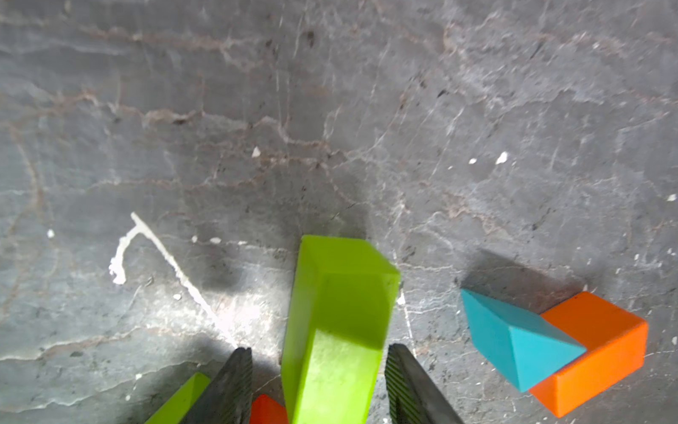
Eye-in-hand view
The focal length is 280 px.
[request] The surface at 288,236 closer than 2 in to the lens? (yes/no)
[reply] no
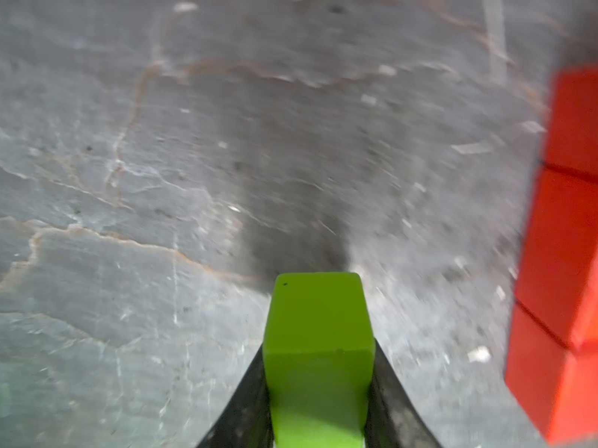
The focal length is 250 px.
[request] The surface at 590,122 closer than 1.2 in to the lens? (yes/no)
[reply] no
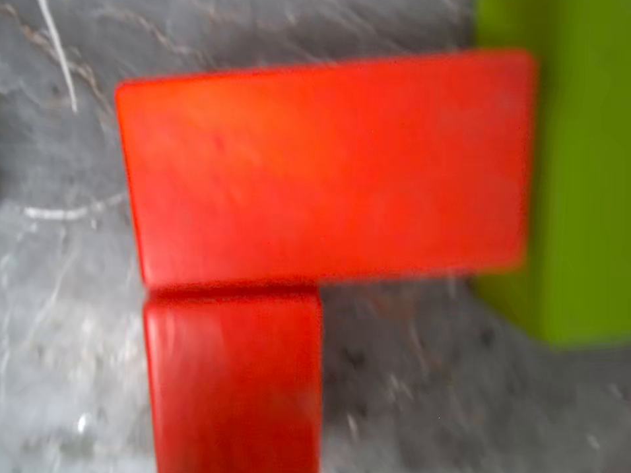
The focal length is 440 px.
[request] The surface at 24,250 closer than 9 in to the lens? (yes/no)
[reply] yes
